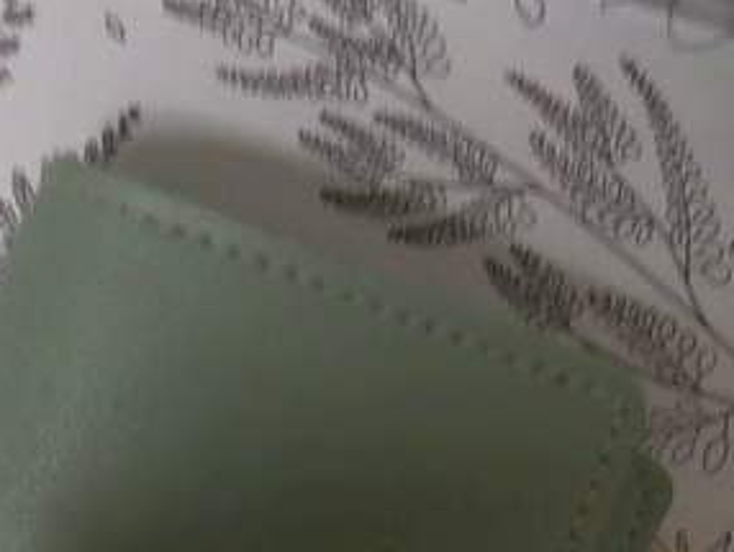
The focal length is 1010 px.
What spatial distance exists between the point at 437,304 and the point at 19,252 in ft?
0.144

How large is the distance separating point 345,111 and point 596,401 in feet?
0.146

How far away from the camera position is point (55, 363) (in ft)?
0.329

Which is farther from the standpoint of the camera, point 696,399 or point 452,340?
point 696,399

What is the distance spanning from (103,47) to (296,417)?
0.167 feet

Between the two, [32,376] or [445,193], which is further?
[445,193]

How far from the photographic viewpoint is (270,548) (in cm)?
10.1

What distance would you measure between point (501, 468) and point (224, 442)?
0.094 feet

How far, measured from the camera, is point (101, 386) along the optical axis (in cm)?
10.0

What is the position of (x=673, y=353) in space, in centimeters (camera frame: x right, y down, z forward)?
(3.7, 1.0, 12.5)

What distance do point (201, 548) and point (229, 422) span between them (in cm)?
1.3

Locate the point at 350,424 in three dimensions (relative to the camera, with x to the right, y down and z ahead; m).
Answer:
(-0.002, 0.015, 0.102)

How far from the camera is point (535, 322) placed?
12.3cm

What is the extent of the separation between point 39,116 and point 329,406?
0.166 feet

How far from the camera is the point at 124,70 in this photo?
0.119m

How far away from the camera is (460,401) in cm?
10.3

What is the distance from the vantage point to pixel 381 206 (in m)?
0.121

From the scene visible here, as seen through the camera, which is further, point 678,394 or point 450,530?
point 678,394

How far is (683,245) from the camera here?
124 millimetres

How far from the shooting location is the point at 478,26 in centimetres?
12.2

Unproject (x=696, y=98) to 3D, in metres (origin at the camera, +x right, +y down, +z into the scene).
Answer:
(0.039, -0.021, 0.124)
